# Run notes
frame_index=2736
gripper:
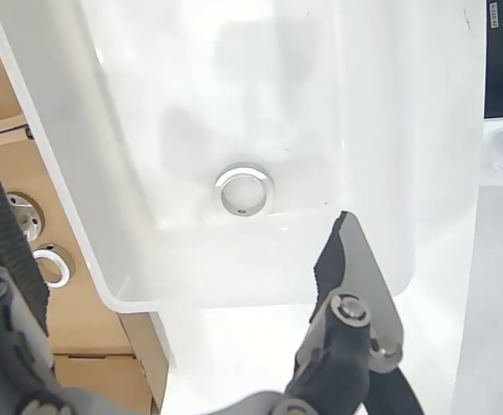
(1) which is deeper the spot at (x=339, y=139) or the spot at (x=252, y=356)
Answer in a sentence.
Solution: Of the spot at (x=339, y=139) and the spot at (x=252, y=356), the one farther from the camera is the spot at (x=252, y=356).
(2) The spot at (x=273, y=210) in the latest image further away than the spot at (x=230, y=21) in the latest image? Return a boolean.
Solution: True
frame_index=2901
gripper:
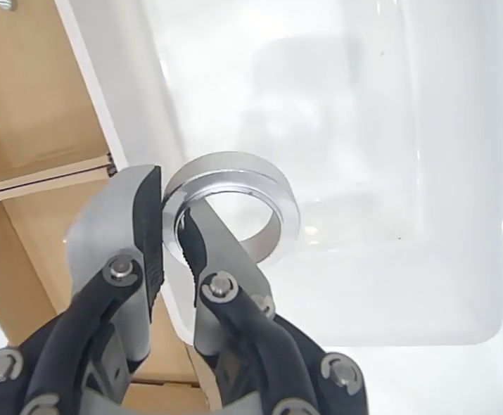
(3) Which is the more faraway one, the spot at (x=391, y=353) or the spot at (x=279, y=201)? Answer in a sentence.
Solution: Out of the spot at (x=391, y=353) and the spot at (x=279, y=201), the one further from the camera is the spot at (x=391, y=353).
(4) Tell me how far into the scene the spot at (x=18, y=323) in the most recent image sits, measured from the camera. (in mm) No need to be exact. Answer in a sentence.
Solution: The spot at (x=18, y=323) in the most recent image sits 356 millimetres from the camera.
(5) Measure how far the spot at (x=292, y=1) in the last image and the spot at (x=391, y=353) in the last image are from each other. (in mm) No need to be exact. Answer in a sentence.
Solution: The direct distance between the spot at (x=292, y=1) in the last image and the spot at (x=391, y=353) in the last image works out to 311 millimetres.
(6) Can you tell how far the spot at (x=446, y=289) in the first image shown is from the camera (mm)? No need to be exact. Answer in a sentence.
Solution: From where the picture was taken, the spot at (x=446, y=289) in the first image shown is about 321 millimetres away.
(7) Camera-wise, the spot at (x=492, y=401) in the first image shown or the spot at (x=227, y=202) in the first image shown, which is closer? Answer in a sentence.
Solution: For the spot at (x=492, y=401) in the first image shown versus the spot at (x=227, y=202) in the first image shown, closer to the camera is the spot at (x=227, y=202) in the first image shown.
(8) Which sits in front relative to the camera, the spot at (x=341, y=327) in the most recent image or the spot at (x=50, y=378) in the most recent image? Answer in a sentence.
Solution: In the comparison between the spot at (x=341, y=327) in the most recent image and the spot at (x=50, y=378) in the most recent image, the closer to the camera is the spot at (x=50, y=378) in the most recent image.
